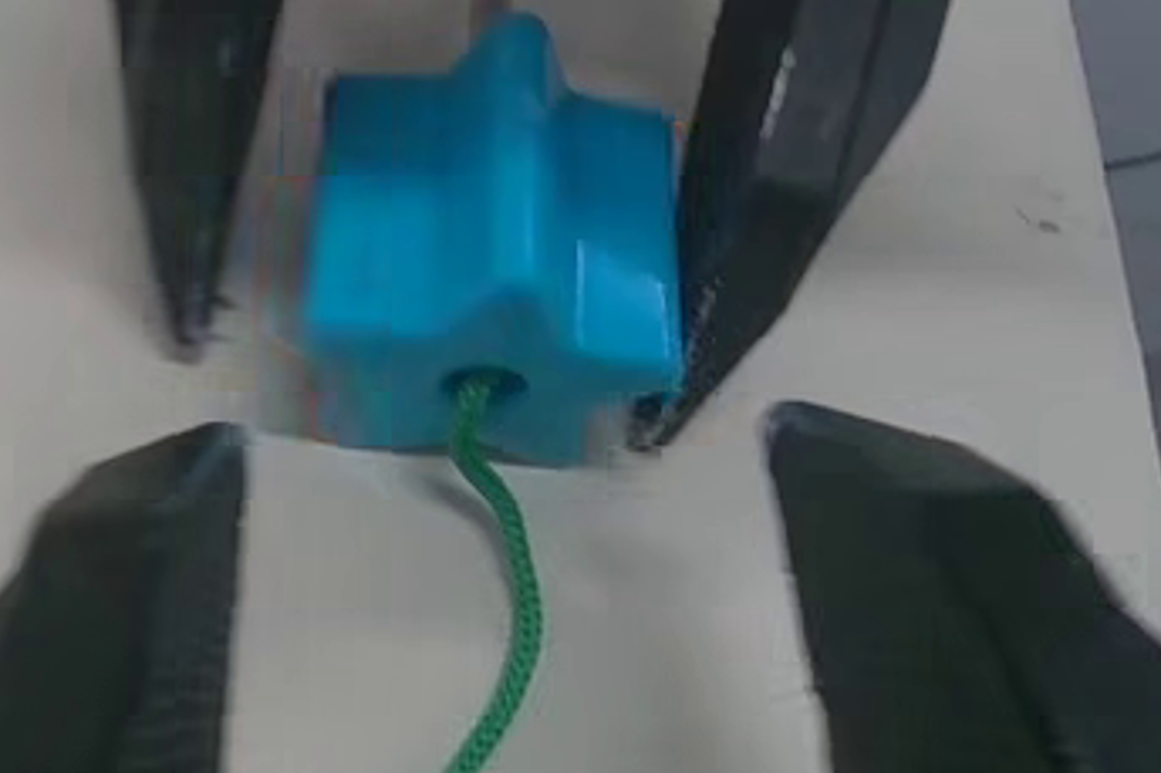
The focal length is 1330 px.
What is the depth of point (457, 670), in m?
0.11
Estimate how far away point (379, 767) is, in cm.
10.6
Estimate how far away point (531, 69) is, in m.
0.12
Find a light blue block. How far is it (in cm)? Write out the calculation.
Pixel: (494, 278)
Edges: (310, 218), (676, 252)
Apparent size = √((676 - 310)² + (252 - 218)²) = 368 px
Physical size ≈ 3.2 cm
Distance = focal length · physical size / apparent size = 1330 · 3.2 / 368 = 11.6 cm
